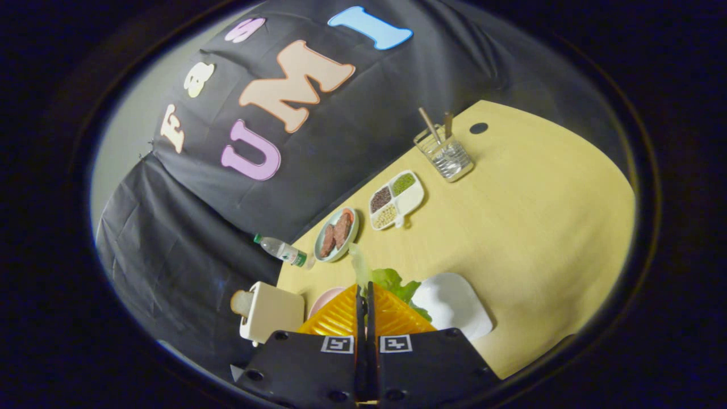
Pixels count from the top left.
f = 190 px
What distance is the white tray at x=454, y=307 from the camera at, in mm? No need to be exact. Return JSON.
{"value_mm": 213}
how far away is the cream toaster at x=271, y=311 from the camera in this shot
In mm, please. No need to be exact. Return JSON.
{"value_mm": 383}
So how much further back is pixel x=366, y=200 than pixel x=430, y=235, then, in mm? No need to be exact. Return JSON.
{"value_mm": 295}
